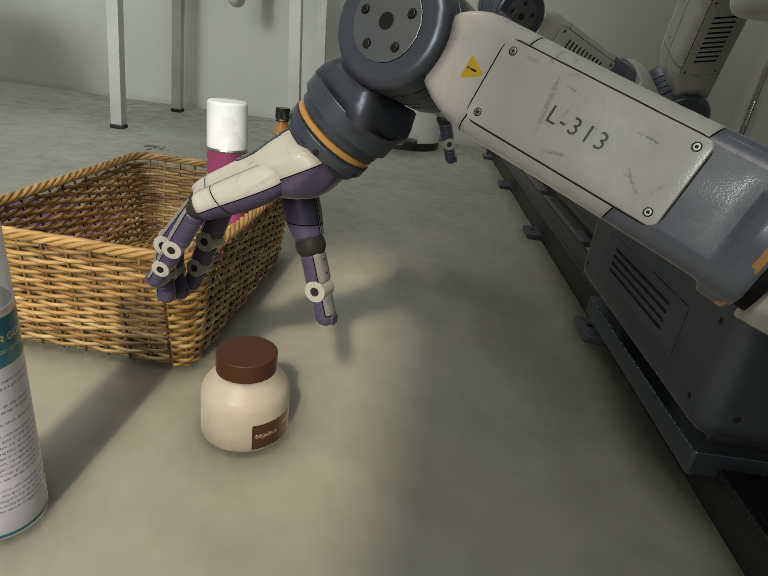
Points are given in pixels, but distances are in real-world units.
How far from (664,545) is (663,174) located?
12.61 inches

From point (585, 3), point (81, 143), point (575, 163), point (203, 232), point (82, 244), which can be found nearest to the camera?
point (575, 163)

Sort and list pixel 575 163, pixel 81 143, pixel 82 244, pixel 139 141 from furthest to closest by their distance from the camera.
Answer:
1. pixel 139 141
2. pixel 81 143
3. pixel 82 244
4. pixel 575 163

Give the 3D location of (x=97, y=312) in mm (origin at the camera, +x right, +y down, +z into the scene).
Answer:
(-271, 23, 520)

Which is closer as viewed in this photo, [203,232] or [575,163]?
[575,163]

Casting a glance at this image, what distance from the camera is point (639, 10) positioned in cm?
184.5

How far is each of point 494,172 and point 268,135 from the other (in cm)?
71.7

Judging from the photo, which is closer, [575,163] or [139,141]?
[575,163]

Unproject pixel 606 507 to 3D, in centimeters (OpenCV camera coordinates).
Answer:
(18.1, 17.9, 44.8)

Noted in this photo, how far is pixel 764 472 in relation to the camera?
1.463 ft

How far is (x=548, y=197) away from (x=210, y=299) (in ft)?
3.637

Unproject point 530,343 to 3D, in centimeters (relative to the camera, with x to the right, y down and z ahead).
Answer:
(18.4, 7.0, 69.0)

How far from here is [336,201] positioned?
1.160m

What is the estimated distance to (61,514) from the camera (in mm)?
377

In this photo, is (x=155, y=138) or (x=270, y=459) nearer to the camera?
(x=270, y=459)

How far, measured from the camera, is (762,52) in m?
1.540

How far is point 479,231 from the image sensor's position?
3.587 ft

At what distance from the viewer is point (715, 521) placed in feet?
1.453

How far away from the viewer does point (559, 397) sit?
58.7 cm

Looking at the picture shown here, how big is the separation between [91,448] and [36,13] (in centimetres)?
214.1

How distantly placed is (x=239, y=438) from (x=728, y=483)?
0.389m

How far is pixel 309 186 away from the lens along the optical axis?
0.343m

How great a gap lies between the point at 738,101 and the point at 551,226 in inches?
41.21
